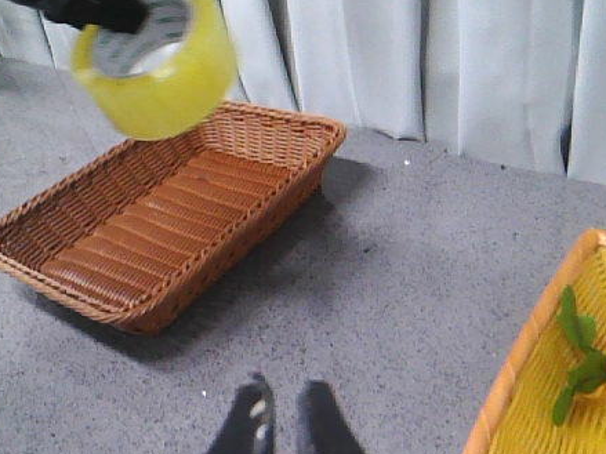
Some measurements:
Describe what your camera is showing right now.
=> A yellow roll of tape is held up near an empty brown woven basket on a speckled grey surface, with a pale curtain behind and part of an orange-rimmed yellow container holding something green at the right.
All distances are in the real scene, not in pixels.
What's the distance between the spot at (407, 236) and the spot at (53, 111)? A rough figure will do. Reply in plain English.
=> approx 0.64 m
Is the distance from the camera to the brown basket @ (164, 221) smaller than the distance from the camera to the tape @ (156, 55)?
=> no
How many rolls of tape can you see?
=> Just one
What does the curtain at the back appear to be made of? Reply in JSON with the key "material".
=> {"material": "fabric"}
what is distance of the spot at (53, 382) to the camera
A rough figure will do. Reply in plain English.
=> About 0.57 m from the camera.
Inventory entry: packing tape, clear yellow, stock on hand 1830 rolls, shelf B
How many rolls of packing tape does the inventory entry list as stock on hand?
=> The entry lists 1830 rolls on hand.
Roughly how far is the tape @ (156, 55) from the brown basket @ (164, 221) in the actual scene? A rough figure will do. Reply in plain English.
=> About 0.28 m apart.
